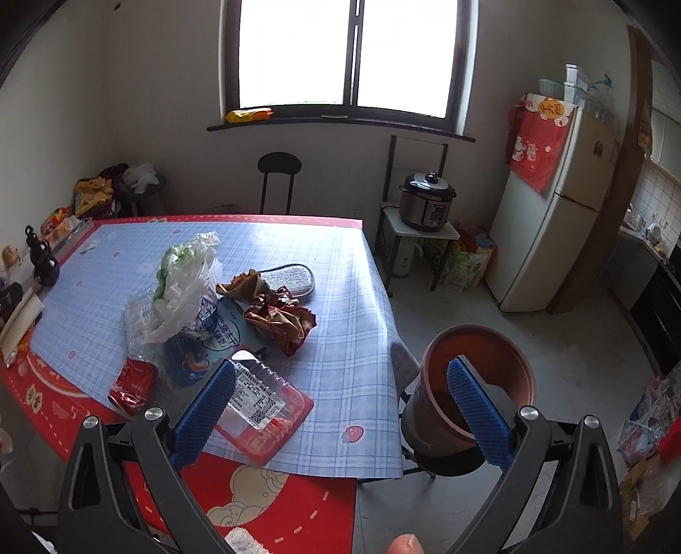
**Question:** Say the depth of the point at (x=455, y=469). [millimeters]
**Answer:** about 489 millimeters

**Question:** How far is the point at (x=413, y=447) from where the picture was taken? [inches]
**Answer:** about 20.9 inches

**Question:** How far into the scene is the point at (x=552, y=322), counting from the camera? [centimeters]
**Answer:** about 142.1 centimeters

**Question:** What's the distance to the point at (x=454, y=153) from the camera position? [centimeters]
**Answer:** about 136.6 centimeters

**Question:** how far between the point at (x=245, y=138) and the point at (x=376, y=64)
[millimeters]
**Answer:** about 877 millimeters

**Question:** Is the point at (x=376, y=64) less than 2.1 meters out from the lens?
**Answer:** yes

